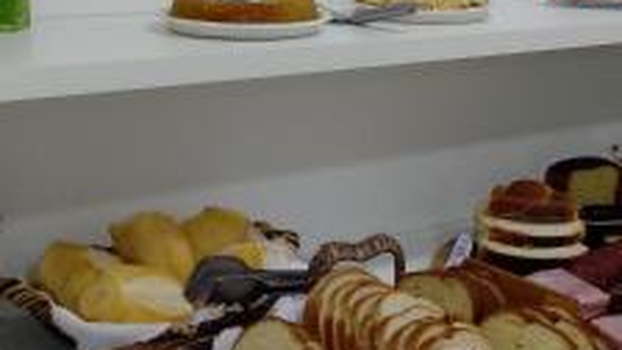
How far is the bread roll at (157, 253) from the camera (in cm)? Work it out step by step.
Edges: (109, 228), (195, 263)
True span: about 9.3 cm
Apparent span = sqrt((195 - 109)^2 + (263 - 228)^2) = 93 px
Focal length: about 1080 px
Distance from the camera = focal length * true span / apparent span = 1080 * 9.3 / 93 = 108.0 cm
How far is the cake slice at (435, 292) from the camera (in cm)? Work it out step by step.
Edges: (403, 277), (475, 318)
True span: about 8.2 cm
Apparent span = sqrt((475 - 403)^2 + (318 - 277)^2) = 83 px
Distance from the camera = focal length * true span / apparent span = 1080 * 8.2 / 83 = 106.7 cm
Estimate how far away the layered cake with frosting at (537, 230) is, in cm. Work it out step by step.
Edges: (475, 225), (585, 225)
True span: about 12.6 cm
Apparent span = 585 - 475 = 110 px
Distance from the camera = focal length * true span / apparent span = 1080 * 12.6 / 110 = 123.7 cm
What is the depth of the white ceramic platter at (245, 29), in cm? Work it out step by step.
Edges: (164, 24), (325, 26)
True span: about 15.1 cm
Apparent span = sqrt((325 - 164)^2 + (26 - 24)^2) = 161 px
Distance from the camera = focal length * true span / apparent span = 1080 * 15.1 / 161 = 101.3 cm
